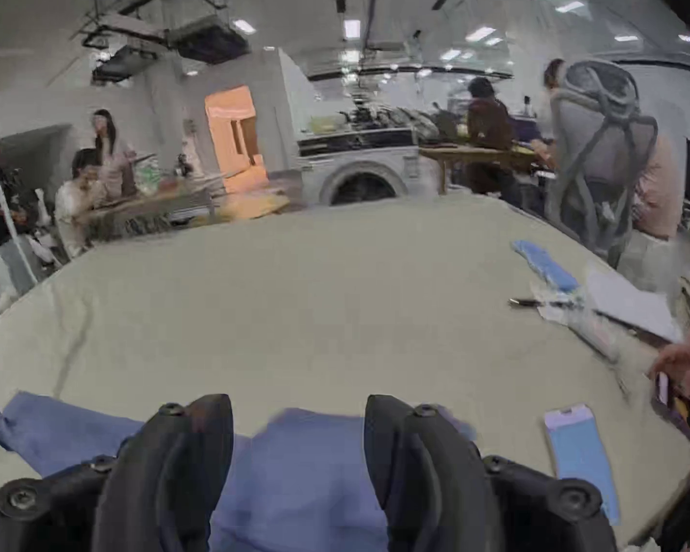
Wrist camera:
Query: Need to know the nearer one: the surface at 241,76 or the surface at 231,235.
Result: The surface at 231,235
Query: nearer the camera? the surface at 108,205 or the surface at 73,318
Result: The surface at 73,318
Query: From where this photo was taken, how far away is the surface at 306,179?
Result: Roughly 51.9 inches
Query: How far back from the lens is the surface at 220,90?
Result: Roughly 190.2 inches
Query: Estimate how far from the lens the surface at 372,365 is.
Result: Roughly 13.4 inches
